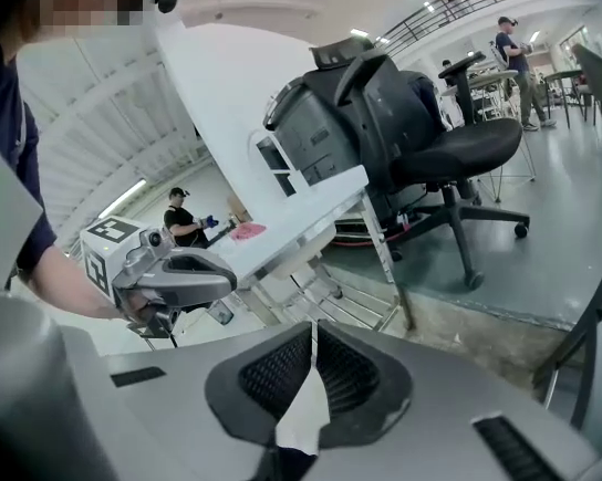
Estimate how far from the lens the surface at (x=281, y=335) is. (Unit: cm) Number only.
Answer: 8.7
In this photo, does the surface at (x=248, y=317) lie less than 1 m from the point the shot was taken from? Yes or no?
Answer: No.
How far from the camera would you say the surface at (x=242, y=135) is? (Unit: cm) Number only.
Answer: 93.4
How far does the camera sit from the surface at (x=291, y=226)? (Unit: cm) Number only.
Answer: 36.5
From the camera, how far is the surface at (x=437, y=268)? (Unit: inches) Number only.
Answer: 21.8
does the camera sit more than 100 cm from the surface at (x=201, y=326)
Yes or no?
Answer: Yes.
